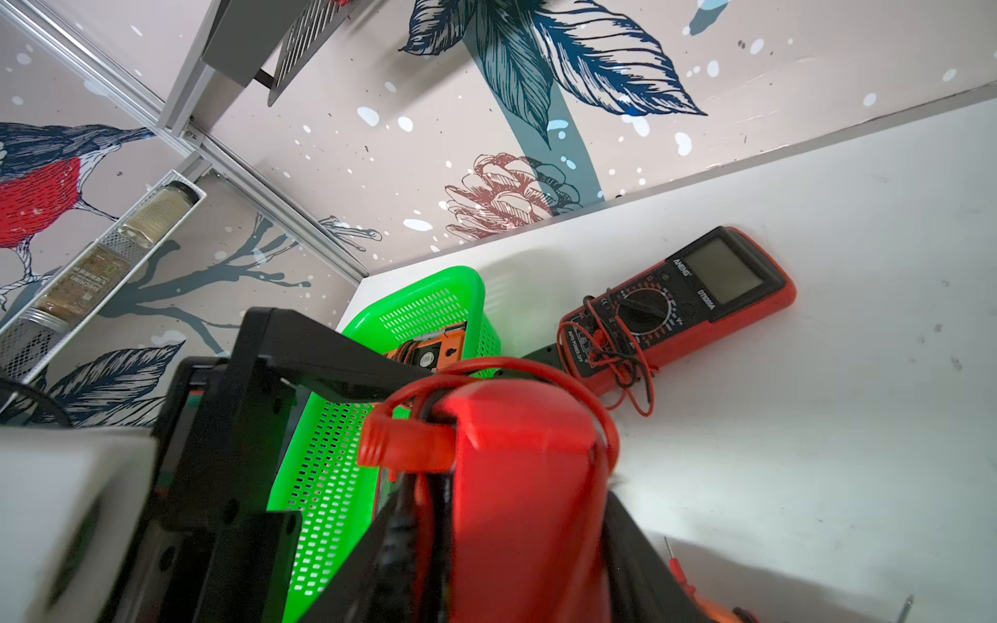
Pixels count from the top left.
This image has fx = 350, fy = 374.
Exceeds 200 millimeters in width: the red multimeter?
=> no
